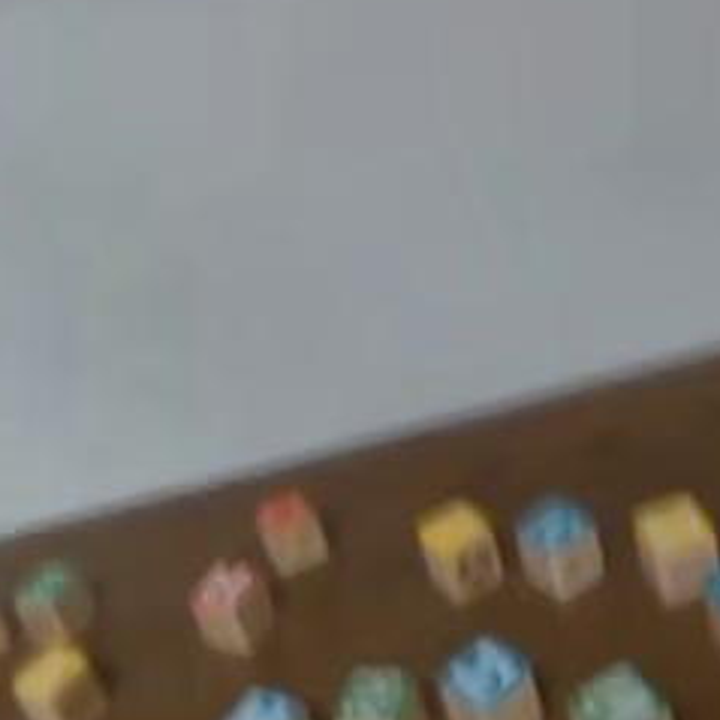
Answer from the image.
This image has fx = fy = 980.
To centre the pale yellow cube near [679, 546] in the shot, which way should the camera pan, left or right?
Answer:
right
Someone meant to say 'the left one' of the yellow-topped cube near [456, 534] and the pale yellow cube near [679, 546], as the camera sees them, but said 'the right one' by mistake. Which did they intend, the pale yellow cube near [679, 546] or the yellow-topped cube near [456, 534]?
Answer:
the yellow-topped cube
